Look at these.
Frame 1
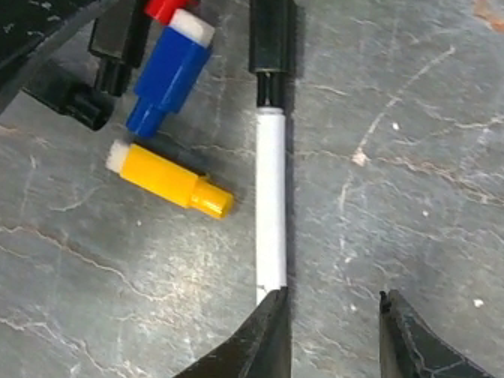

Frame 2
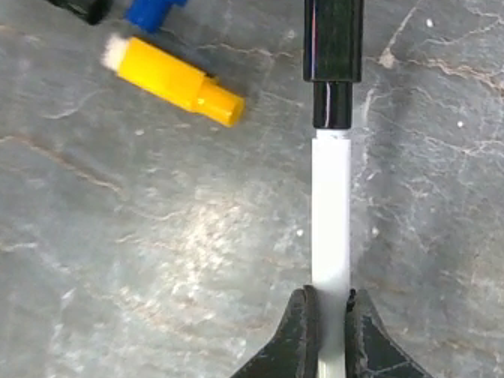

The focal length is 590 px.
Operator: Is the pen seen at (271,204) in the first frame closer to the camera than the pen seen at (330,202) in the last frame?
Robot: no
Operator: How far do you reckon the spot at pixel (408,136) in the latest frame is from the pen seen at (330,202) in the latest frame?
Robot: 4.5 centimetres
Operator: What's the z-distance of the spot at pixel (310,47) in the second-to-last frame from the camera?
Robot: 18.9 centimetres
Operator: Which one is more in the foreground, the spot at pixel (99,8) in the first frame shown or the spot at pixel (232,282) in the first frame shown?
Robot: the spot at pixel (99,8) in the first frame shown
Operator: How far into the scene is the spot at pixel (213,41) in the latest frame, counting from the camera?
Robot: 17.9 centimetres
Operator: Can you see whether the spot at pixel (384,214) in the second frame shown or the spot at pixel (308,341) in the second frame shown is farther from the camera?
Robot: the spot at pixel (384,214) in the second frame shown
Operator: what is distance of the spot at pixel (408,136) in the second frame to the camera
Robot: 16.5 centimetres
